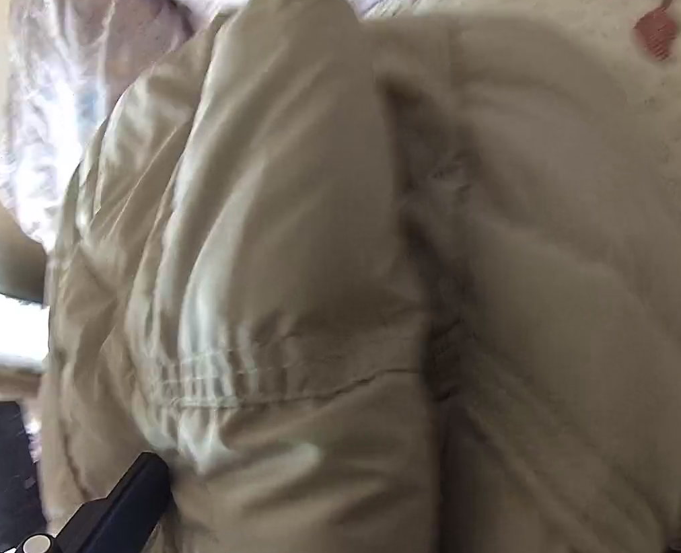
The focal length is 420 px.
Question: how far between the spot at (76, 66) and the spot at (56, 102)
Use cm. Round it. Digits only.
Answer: 8

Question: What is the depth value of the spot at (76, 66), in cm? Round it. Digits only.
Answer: 33

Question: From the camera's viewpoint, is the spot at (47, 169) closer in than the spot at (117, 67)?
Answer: No.

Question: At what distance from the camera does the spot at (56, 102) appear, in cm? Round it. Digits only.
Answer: 38

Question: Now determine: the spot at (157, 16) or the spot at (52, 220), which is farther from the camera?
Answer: spot at (52, 220)

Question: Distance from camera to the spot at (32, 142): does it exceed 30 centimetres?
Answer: Yes.

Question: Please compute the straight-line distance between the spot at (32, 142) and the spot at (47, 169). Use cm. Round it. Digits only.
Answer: 6

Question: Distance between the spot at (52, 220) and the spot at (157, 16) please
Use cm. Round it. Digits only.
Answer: 43

